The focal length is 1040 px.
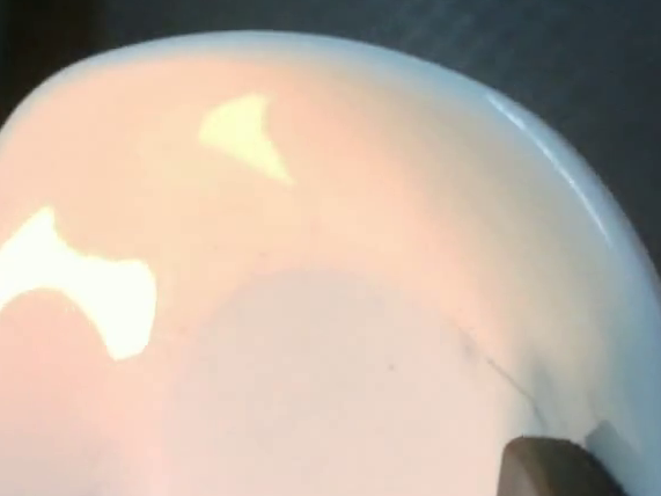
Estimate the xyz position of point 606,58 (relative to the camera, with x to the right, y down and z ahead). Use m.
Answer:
(0.085, -0.059, 0.345)

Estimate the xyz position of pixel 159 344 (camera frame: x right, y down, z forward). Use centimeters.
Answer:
(-2.8, 1.6, 17.1)

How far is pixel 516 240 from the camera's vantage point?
0.428ft

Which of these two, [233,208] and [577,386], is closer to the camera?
[577,386]

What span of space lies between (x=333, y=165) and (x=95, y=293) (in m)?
0.053

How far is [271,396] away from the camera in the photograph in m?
0.161

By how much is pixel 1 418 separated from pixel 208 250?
4.9 cm

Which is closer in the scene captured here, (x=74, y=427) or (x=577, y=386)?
(x=577, y=386)

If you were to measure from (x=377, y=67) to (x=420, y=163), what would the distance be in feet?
0.044

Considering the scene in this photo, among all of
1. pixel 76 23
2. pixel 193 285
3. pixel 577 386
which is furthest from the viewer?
pixel 76 23

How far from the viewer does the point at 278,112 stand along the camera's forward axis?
14.8 cm

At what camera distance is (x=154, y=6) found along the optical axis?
409 mm

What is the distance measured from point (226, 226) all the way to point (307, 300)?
1.7cm

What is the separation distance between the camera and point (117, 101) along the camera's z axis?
162 millimetres

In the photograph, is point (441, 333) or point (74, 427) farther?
point (74, 427)

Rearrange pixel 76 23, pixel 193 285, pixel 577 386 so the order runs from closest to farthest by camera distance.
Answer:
pixel 577 386
pixel 193 285
pixel 76 23

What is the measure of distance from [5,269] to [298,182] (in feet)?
0.197

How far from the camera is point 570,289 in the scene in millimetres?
124

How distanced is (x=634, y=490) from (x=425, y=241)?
4.6cm

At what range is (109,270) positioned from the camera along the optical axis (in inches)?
6.82

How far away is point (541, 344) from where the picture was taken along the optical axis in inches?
5.10

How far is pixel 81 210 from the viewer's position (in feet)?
0.565

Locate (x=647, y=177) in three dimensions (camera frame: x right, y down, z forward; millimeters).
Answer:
(94, -21, 333)
